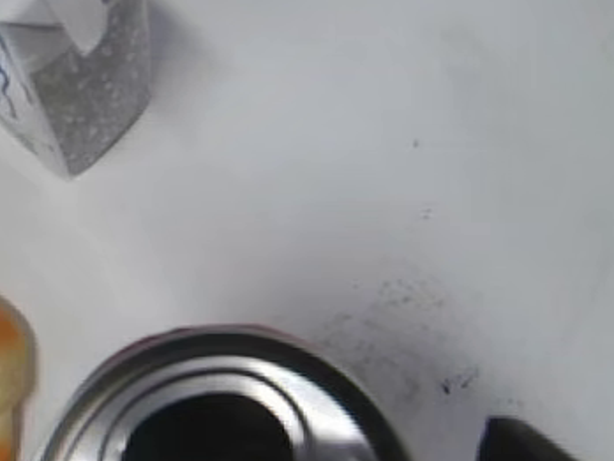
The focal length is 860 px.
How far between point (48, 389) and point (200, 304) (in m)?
0.053

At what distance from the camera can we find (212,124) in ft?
0.926

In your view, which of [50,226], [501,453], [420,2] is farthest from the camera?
[420,2]

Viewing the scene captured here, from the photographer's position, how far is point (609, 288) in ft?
0.941

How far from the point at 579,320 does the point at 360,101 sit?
0.322ft

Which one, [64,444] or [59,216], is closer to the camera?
[64,444]

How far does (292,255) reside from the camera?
275 millimetres

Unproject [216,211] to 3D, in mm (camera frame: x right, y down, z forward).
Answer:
(-29, -6, 275)

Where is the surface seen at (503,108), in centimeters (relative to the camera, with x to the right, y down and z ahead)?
(6.4, -4.0, 29.8)

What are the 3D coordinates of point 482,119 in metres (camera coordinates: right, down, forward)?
(0.057, -0.037, 0.296)

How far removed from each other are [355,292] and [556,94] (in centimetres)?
9.7

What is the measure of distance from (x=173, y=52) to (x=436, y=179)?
0.096m

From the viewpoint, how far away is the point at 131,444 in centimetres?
11.6

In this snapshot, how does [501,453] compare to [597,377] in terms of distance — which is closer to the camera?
[501,453]

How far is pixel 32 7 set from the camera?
0.575 ft

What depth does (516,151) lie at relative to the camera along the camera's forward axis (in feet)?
0.967

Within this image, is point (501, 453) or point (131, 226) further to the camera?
point (131, 226)

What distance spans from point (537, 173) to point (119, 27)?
150mm

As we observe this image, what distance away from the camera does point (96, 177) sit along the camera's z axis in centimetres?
27.2

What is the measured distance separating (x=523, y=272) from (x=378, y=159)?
58mm

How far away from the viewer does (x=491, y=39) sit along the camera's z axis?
0.304 m

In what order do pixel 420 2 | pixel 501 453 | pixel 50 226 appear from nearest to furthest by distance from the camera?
pixel 501 453, pixel 50 226, pixel 420 2

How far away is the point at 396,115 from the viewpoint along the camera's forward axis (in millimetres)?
292
